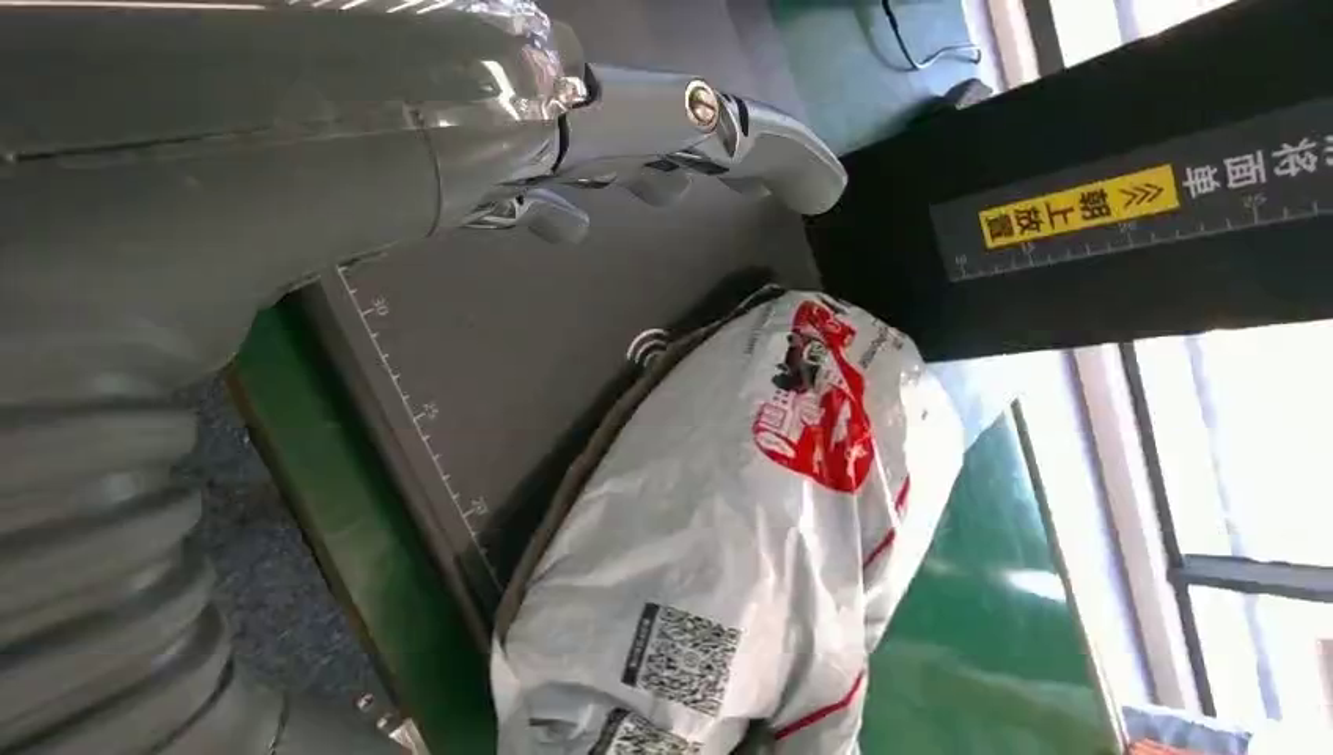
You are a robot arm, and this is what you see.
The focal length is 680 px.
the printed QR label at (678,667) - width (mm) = 39
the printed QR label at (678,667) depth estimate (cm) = 26
